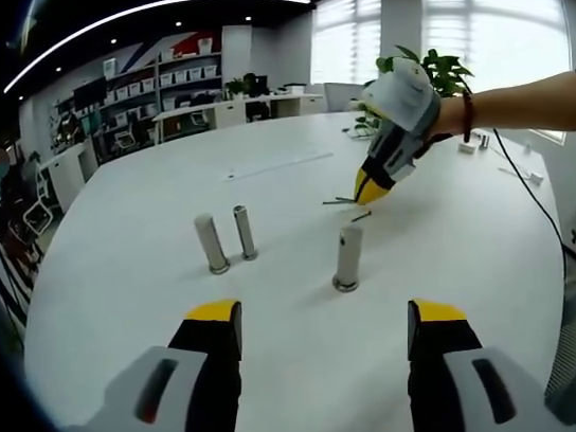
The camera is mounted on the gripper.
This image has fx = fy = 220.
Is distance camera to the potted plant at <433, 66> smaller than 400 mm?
no
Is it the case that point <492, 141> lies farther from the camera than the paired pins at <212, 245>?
yes
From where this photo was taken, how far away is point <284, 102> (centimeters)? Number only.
337.0
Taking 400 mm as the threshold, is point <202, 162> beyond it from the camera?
yes
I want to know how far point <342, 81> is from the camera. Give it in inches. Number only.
124.1
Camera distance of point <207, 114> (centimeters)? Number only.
347.9
